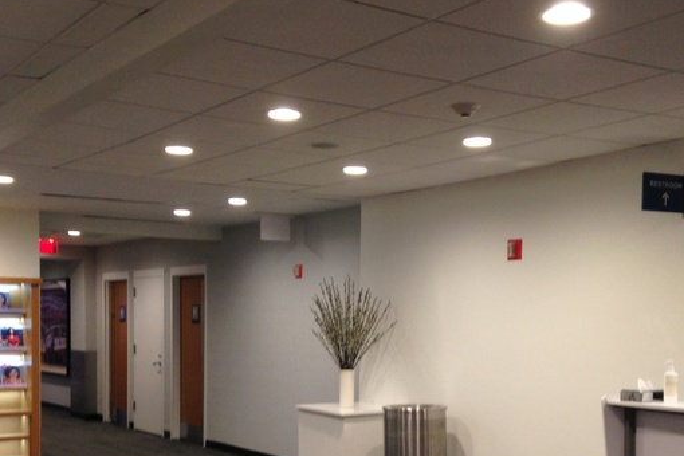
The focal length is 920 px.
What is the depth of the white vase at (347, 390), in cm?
712.1
